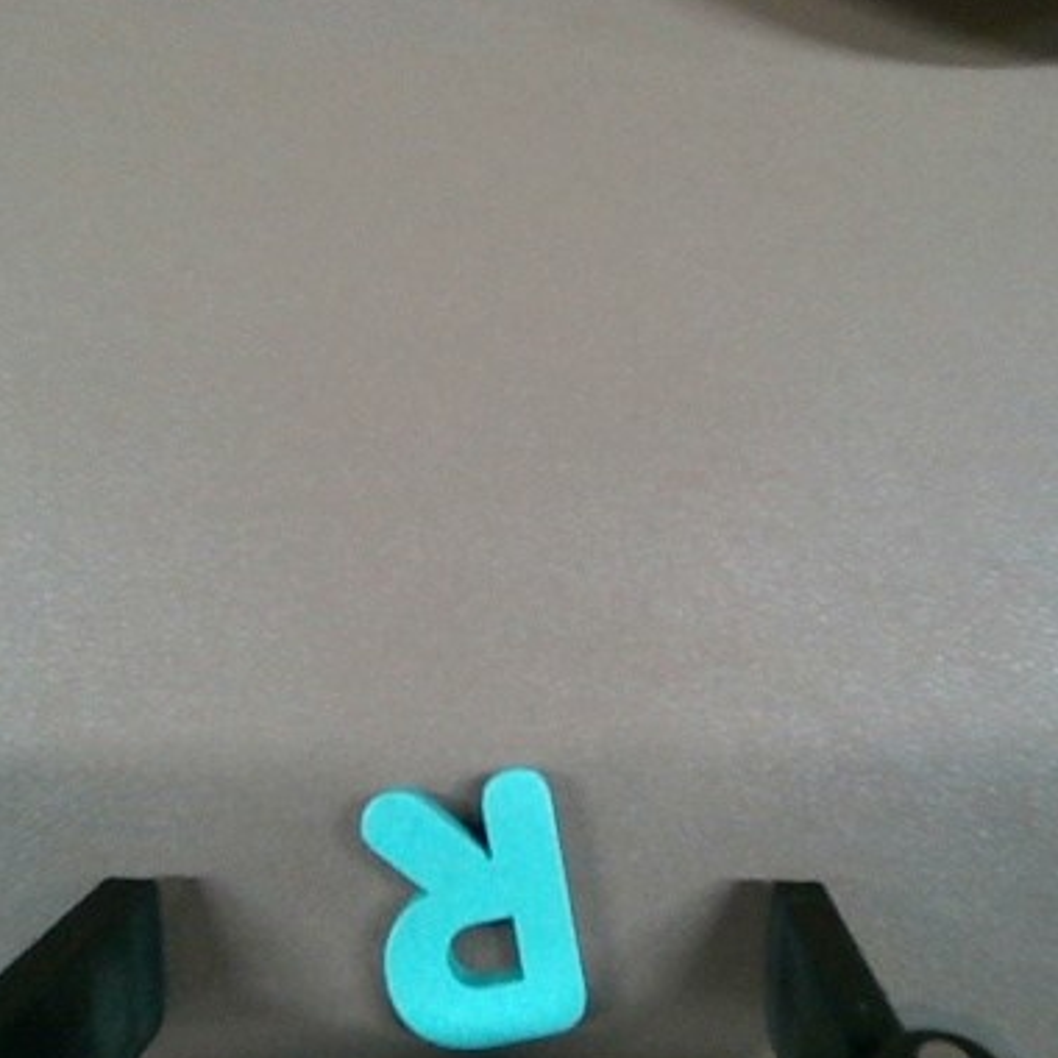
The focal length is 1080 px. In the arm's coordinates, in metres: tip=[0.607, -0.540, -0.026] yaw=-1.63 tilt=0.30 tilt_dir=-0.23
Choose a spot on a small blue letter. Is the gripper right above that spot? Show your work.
Small blue letter: at (505, 883)
Spot straight below the gripper: (467, 935)
Offset right in the image: about 0.005 m
Offset up in the image: about 0.010 m
Image right, in the arm's axes = (cos(yaw), sin(yaw)) = (cos(-1.63), sin(-1.63)) = (-0.059, -0.998)
Image up, in the arm's axes = (-sin(yaw), cos(yaw)) = (0.998, -0.059)
Move = offset right * image right + offset up * image up = 0.005 * (-0.059, -0.998) + 0.010 * (0.998, -0.059) = (0.010, -0.006) m
New position = tip + move = (0.607, -0.540) + (0.010, -0.006) = (0.617, -0.546) m
Distance to move = sqrt(0.010^2 + (-0.006)^2) = 0.012 m
Lined up (within 0.02 m)? 0.012 < 0.02, so yes
